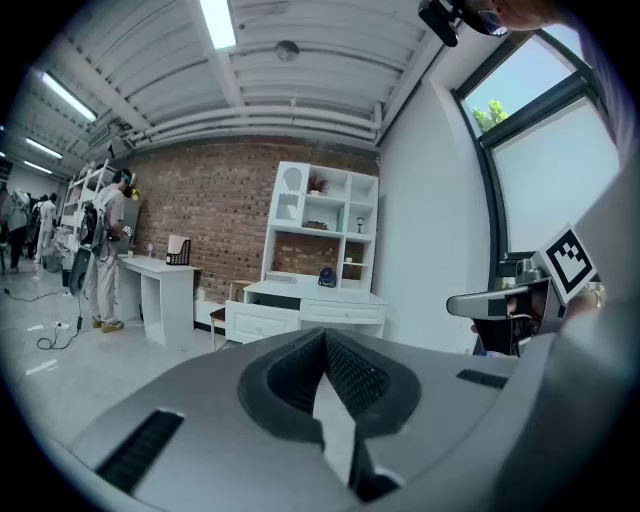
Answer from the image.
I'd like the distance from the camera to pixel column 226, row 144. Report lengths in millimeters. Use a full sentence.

Pixel column 226, row 144 is at a depth of 1585 mm.

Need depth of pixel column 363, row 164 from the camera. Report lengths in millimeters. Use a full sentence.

The camera is separated from pixel column 363, row 164 by 1795 mm.

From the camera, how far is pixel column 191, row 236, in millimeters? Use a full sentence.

Pixel column 191, row 236 sits 1497 mm from the camera.

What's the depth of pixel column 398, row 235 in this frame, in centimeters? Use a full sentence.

In camera coordinates, pixel column 398, row 235 has a depth of 133.3 cm.

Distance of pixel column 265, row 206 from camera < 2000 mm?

Yes.

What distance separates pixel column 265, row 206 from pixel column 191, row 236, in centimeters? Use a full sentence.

Taking depth into account, pixel column 265, row 206 and pixel column 191, row 236 are 100.7 cm apart.

